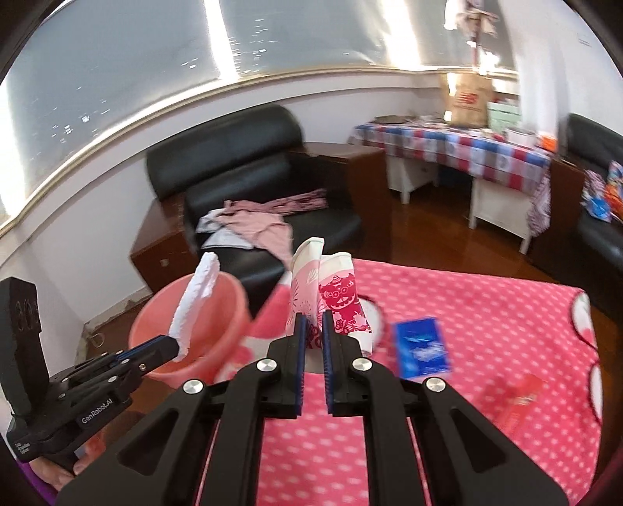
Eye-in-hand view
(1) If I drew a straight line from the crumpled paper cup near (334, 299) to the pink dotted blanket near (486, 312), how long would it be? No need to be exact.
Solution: 10 in
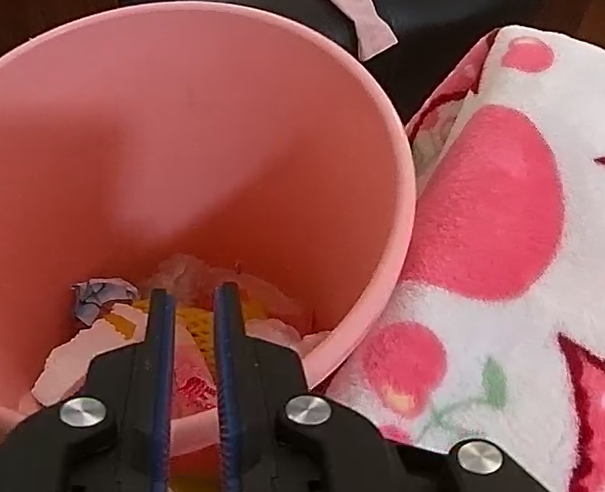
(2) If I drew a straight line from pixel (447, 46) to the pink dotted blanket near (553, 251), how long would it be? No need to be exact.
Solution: 19 in
